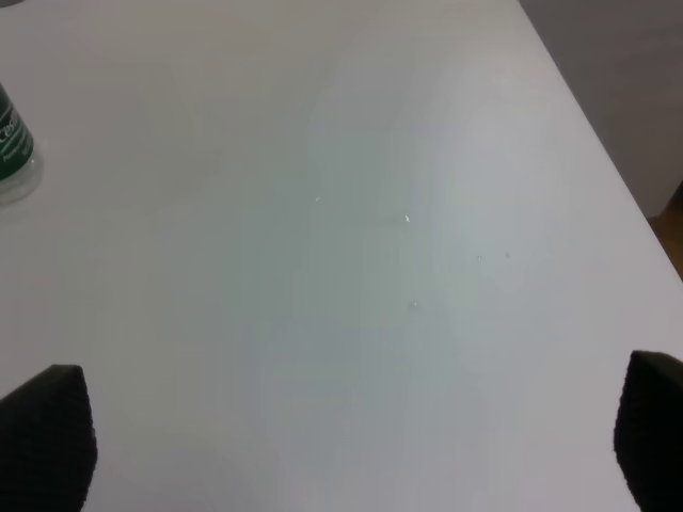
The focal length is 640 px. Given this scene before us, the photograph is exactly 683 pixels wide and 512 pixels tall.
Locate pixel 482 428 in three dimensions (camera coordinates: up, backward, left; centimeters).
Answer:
(-9.1, -35.0, -7.8)

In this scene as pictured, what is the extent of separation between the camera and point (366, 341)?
0.383m

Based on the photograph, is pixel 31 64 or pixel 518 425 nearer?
pixel 518 425

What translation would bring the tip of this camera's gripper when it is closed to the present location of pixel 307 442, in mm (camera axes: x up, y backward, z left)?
(-67, -227, 21)

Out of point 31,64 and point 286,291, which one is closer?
point 286,291

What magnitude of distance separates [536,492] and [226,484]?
0.518ft

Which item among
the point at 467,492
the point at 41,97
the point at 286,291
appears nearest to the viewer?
the point at 467,492

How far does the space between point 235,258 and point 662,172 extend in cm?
98.1

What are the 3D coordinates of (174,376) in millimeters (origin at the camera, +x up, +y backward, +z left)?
(-67, -371, 94)

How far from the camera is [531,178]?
1.512 feet

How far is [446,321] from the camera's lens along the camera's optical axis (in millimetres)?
390

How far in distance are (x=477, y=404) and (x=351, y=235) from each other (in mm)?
140

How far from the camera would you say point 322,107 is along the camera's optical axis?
510 millimetres

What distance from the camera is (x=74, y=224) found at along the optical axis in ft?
1.445

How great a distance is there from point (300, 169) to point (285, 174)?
12 millimetres

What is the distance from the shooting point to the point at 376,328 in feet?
1.273

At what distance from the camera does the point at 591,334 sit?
0.384 m

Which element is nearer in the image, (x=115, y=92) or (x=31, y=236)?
(x=31, y=236)

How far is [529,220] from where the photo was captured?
0.438 m

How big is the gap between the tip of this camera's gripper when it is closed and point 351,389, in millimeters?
248

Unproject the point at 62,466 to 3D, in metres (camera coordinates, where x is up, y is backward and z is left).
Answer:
(-0.031, -0.099, 0.042)

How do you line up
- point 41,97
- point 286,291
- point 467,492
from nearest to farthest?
point 467,492 → point 286,291 → point 41,97

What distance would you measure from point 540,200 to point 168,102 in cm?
29.6

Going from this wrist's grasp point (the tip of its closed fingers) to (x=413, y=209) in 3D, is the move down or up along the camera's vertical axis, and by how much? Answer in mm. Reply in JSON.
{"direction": "up", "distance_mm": 66}

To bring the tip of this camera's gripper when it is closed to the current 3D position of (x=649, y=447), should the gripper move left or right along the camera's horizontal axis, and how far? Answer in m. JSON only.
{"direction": "right", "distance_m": 0.047}

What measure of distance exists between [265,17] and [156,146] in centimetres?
18.1

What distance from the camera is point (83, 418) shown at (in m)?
0.106
